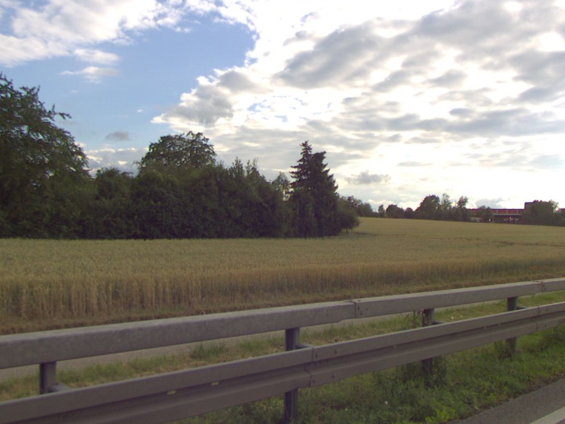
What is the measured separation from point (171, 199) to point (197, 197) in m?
2.62

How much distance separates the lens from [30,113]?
3455cm

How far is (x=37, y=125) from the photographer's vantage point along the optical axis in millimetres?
35160

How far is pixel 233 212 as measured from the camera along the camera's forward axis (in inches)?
1718

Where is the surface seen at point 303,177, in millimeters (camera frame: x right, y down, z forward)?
(2192, -3422, 57092)

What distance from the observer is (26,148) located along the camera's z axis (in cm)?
3353

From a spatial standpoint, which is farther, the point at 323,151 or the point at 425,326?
the point at 323,151

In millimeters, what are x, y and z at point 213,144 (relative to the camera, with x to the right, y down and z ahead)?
(-8219, -7721, 64476)

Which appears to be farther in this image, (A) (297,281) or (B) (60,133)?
(B) (60,133)

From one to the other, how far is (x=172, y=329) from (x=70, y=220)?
25.2 meters

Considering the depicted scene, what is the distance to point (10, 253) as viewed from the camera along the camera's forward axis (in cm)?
1879

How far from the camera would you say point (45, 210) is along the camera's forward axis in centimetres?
3421

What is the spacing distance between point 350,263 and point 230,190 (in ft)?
85.7

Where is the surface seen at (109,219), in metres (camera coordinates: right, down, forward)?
(-12.27, 0.53, 38.08)

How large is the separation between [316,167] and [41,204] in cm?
2825

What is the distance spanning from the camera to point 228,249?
25.7 metres

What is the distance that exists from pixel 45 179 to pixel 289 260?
67.2ft

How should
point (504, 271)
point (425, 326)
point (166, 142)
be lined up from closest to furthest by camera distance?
point (425, 326), point (504, 271), point (166, 142)

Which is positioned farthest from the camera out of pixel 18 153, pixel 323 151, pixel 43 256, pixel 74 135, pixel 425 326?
pixel 323 151

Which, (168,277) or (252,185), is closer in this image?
(168,277)

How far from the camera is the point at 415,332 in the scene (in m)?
13.8

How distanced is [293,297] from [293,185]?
39.8 meters

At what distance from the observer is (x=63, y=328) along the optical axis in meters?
11.7
